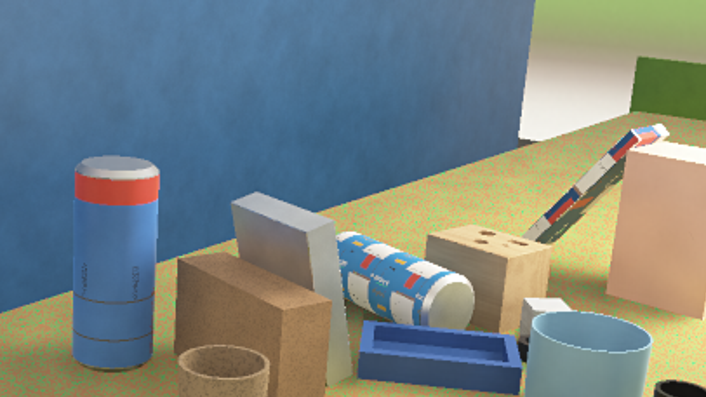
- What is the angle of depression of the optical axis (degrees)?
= 13
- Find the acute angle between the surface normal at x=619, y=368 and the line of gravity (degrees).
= 89
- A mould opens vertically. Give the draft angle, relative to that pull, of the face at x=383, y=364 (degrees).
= 0
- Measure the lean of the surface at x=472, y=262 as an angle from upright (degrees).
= 0
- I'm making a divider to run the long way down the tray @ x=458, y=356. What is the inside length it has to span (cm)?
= 9.2
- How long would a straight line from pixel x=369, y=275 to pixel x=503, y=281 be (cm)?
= 10.1
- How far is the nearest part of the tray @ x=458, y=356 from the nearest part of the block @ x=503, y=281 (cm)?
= 5.5
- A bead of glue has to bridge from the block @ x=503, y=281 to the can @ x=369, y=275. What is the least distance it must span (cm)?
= 1.3
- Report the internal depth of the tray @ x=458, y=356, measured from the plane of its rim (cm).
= 1.1
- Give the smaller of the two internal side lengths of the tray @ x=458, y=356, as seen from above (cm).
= 4.7
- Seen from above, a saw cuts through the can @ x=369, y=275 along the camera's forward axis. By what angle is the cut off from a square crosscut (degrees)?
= 53
